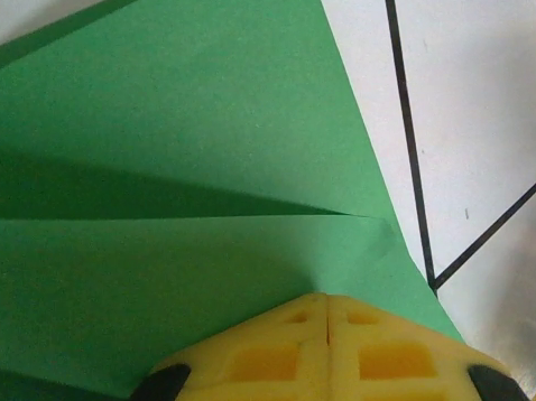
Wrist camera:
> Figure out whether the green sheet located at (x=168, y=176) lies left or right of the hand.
left
